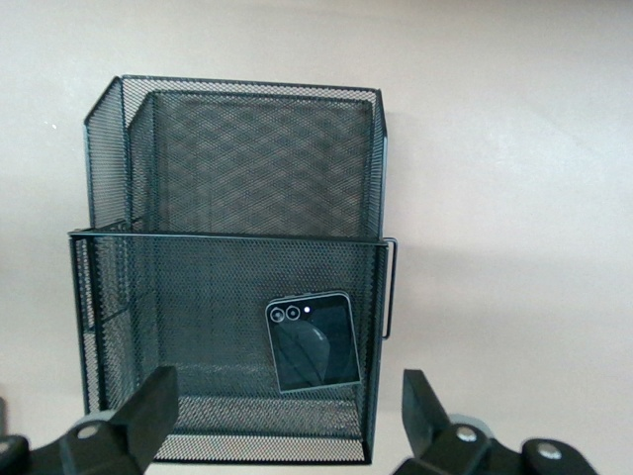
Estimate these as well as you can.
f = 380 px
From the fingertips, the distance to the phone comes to 199 millimeters.
